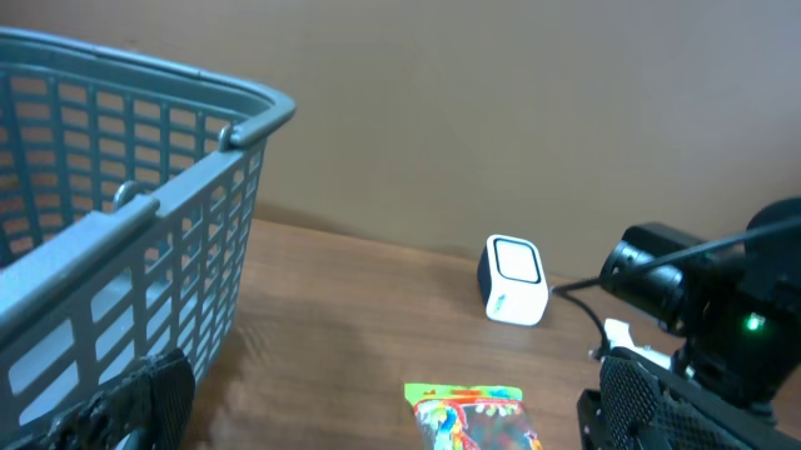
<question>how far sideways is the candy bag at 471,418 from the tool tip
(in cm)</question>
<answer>Just about 7.0 centimeters right.</answer>
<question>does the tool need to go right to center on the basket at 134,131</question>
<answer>No</answer>
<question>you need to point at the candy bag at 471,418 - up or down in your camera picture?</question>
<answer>Looks like down.</answer>
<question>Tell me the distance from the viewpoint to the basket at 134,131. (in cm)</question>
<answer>The depth is 40.4 centimeters.</answer>
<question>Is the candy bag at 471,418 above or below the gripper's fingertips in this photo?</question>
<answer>The candy bag at 471,418 appears below the gripper's fingertips in the photo.</answer>
